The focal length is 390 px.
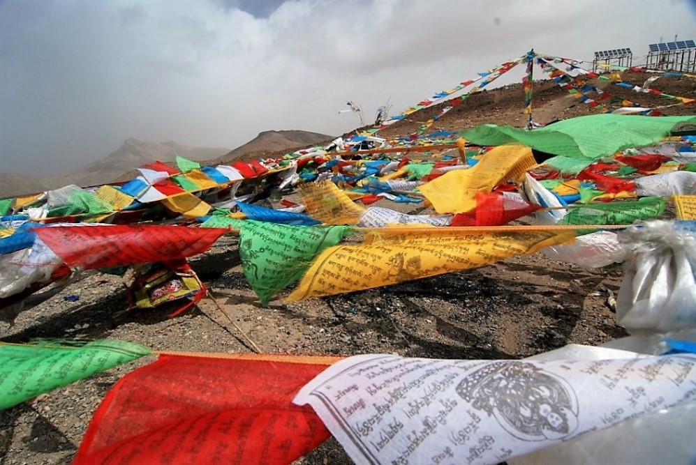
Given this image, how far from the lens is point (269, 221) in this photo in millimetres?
3197

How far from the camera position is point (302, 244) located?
1841 millimetres

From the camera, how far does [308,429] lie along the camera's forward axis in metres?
0.88

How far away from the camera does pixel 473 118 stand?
77.5ft

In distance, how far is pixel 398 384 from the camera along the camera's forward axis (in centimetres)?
86

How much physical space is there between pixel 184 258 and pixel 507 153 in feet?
8.50

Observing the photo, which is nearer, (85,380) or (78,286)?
(85,380)

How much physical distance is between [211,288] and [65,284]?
4.13 ft

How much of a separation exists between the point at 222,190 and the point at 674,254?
17.5 ft

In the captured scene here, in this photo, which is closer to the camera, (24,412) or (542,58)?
(24,412)

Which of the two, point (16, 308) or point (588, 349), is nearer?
point (588, 349)

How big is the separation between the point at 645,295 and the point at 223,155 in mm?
28909

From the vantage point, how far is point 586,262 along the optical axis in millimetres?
1985

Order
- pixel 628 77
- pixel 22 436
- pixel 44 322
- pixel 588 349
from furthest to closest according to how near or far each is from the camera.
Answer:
pixel 628 77, pixel 44 322, pixel 22 436, pixel 588 349

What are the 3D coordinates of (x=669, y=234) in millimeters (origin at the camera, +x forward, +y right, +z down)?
(1323, 1091, 7)

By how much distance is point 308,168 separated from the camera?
7.27 metres

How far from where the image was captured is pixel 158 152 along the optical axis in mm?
32688

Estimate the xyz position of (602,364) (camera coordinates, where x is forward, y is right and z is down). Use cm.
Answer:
(81, 53, 27)

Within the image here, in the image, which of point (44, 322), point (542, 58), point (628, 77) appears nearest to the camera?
point (44, 322)

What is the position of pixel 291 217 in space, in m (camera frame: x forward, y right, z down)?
(3.20, -0.46, -0.13)

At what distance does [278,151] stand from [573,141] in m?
21.7

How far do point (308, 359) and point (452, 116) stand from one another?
2669cm

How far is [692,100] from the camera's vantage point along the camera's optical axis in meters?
5.80
